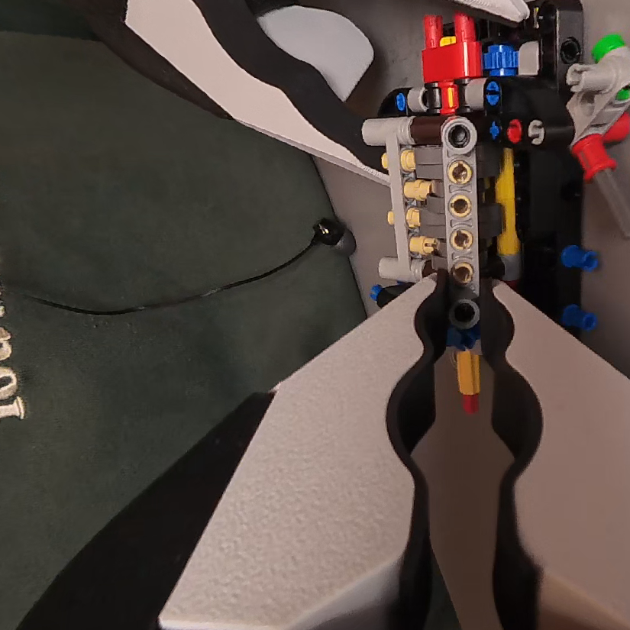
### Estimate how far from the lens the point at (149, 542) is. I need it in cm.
I'd estimate 7.8 cm.

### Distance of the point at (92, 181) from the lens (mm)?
Approximately 344 mm.

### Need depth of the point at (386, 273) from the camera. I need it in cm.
18.2 cm or so.

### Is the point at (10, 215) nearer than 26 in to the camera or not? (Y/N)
Y.

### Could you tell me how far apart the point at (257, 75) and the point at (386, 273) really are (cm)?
About 6.6 cm, straight-line.

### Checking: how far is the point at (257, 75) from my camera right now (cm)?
18.5 cm, roughly.

